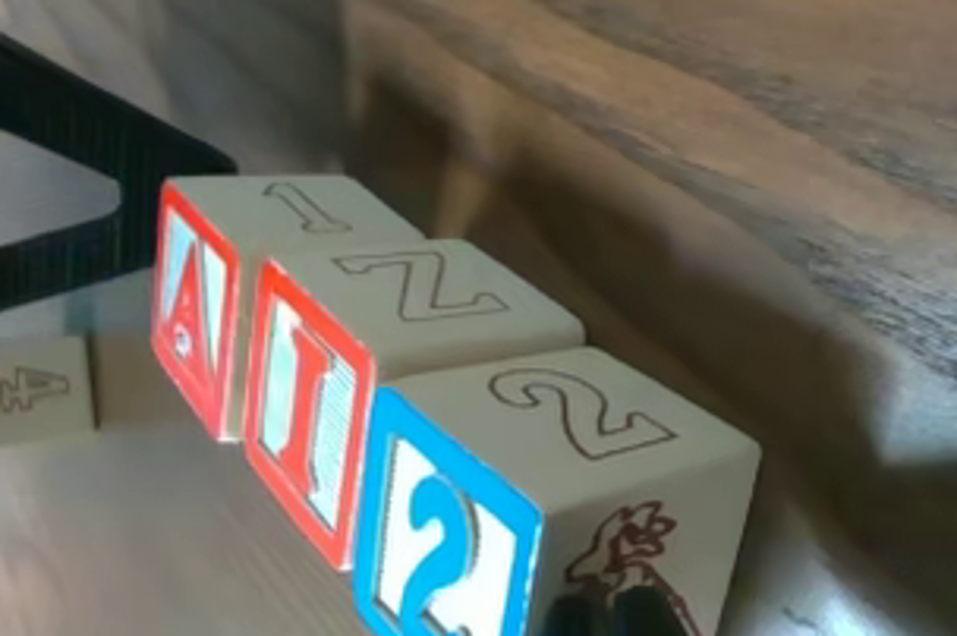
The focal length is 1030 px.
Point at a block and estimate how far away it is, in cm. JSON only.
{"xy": [558, 483], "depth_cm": 9.3}
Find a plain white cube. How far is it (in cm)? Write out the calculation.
Pixel: (20, 376)
Edges: (20, 343), (28, 440)
Size in the image = √((28 - 20)² + (440 - 343)²) = 97 px
Physical size ≈ 2.7 cm
Distance = focal length × physical size / size in the image = 1030 × 2.7 / 97 = 28.7 cm
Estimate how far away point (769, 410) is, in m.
0.107
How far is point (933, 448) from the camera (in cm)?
9.3
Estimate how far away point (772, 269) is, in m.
0.105
